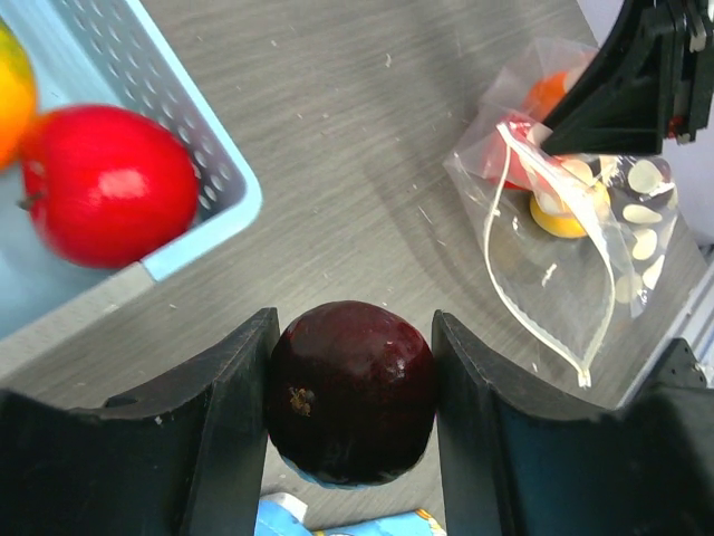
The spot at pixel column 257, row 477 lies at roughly 0.12 m from the camera.
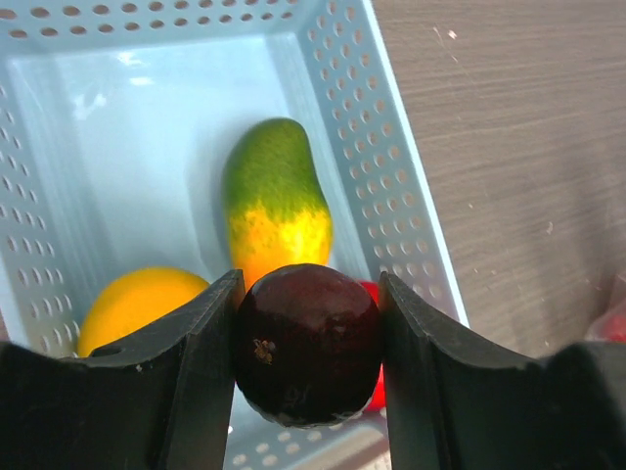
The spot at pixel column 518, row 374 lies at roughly 0.05 m from the camera.
